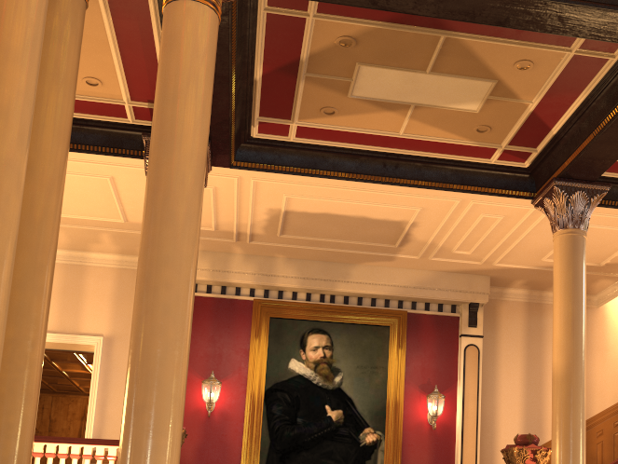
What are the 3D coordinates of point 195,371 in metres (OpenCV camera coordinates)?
(-1.77, 2.19, 12.76)

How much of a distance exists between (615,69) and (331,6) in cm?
257

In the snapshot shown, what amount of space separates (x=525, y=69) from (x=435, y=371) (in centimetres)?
672

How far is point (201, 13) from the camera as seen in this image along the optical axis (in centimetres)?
549

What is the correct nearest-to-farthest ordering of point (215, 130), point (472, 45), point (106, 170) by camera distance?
point (472, 45) < point (215, 130) < point (106, 170)

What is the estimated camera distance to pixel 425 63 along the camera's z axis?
755cm

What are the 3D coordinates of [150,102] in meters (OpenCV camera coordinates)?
(-1.58, -1.24, 8.57)

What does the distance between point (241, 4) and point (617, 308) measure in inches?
390

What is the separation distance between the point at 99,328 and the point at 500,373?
6.64 m

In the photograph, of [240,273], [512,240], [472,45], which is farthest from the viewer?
[240,273]

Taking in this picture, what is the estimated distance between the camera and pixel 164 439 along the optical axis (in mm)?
4555

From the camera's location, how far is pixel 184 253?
4955mm

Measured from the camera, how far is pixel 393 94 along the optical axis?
8.07 m

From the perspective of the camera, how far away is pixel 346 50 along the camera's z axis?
7.47m

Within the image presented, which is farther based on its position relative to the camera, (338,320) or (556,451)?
(338,320)

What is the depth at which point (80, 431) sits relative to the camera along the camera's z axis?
17623 millimetres

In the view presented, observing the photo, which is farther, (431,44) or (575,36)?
(431,44)

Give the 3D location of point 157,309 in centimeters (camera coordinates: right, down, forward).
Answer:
(-88, 46, 479)

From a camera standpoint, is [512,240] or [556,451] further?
[512,240]

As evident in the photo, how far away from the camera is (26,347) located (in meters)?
4.69

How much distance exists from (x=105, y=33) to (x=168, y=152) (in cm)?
280

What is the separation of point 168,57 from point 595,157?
477 centimetres

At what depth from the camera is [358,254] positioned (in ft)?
41.9
